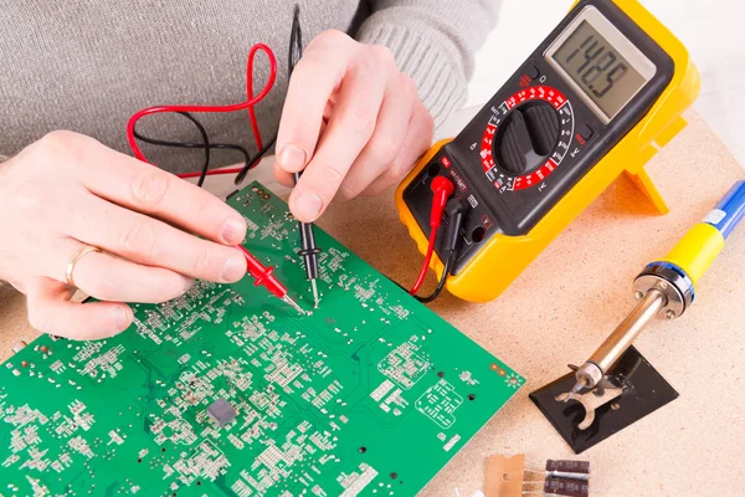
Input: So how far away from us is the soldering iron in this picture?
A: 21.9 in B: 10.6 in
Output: A
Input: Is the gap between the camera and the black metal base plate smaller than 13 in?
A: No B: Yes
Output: A
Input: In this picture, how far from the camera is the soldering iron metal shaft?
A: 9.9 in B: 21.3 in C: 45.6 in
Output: B
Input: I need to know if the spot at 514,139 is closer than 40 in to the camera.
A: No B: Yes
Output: B
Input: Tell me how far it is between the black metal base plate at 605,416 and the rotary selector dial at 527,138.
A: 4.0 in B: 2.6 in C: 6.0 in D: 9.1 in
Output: C
